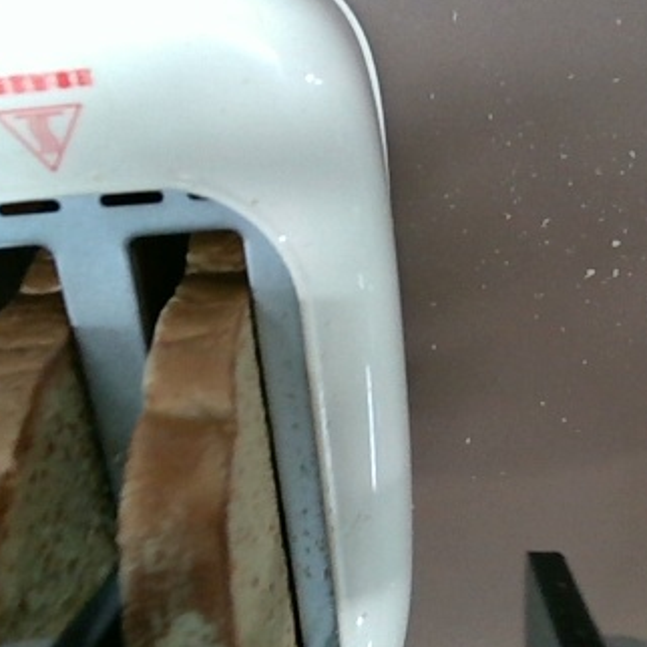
Based on the image, should the gripper go right or left to steer clear of the slice located at <201, 539>?
a: left
b: right
-> b: right
Gripper should approach the slice located at <201, 539>. Up or down in the image?
a: up
b: down
-> a: up
